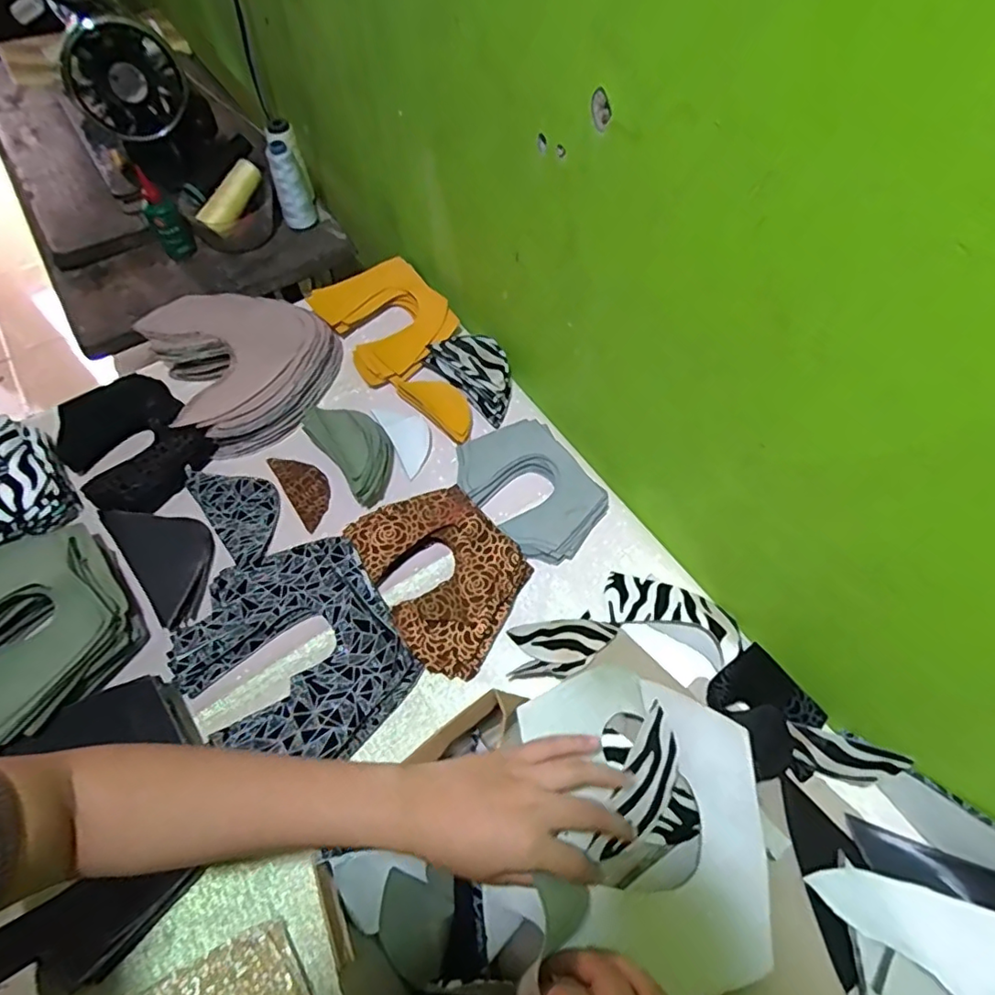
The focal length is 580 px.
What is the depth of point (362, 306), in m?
0.72
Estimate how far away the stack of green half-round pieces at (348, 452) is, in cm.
63.8
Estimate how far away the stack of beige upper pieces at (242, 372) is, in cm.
69.0
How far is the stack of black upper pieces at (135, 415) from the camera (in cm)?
65.1
